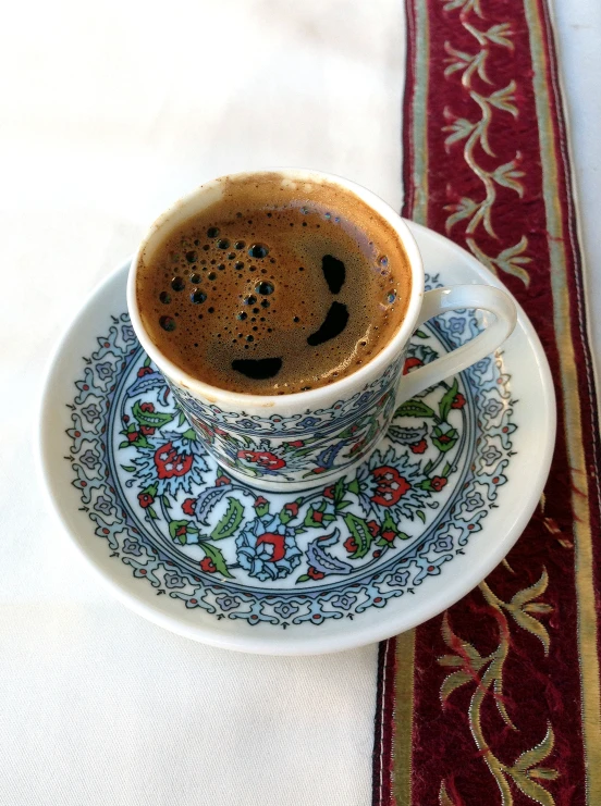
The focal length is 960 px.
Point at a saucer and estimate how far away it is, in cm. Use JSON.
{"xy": [297, 535], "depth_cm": 22.2}
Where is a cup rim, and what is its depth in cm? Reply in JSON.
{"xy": [293, 396], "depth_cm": 19.3}
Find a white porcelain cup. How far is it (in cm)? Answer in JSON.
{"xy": [333, 407], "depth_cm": 19.9}
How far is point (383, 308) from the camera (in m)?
0.220
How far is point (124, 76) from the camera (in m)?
0.322
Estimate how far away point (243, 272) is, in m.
0.229
